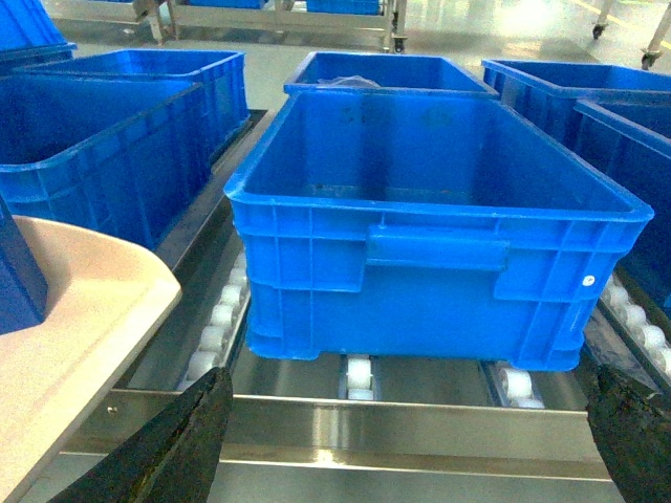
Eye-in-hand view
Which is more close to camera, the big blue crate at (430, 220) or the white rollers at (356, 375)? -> The big blue crate is nearer.
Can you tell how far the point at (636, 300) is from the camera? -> Maybe 522 mm.
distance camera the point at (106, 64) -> Roughly 953 mm.
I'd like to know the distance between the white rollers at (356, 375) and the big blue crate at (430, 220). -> I'd say 173 mm.
